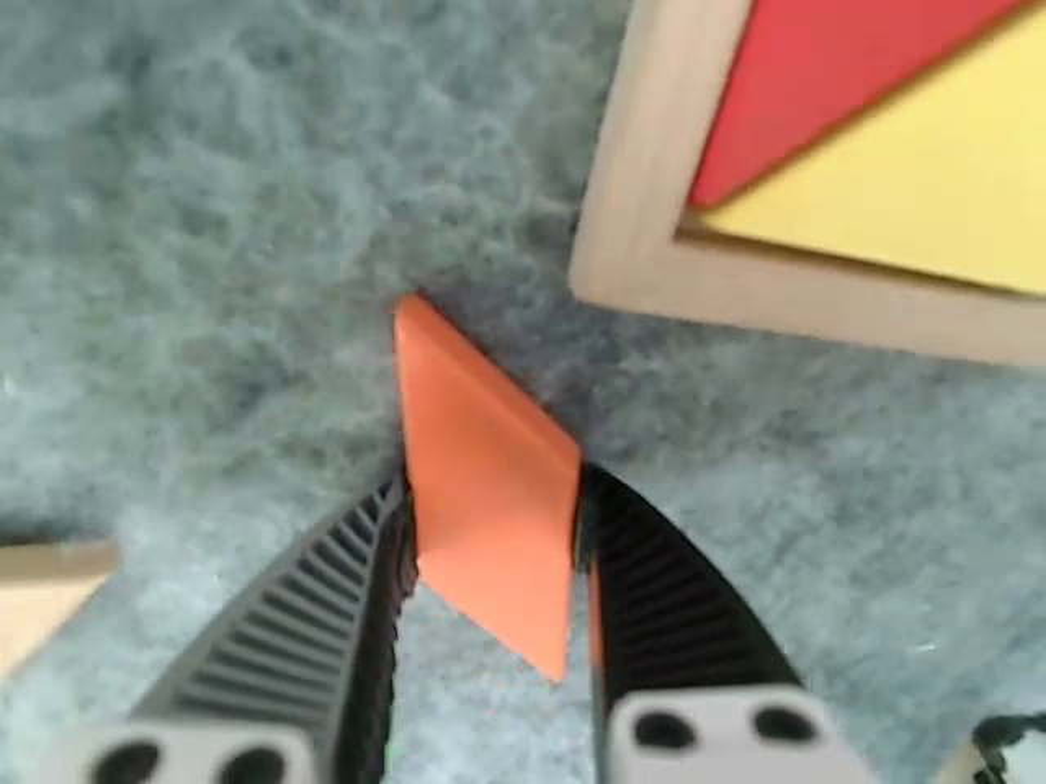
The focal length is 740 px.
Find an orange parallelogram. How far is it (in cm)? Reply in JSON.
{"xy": [487, 474], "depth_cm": 10.4}
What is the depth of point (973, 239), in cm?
9.1
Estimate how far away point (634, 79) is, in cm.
7.7
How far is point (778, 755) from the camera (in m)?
0.07
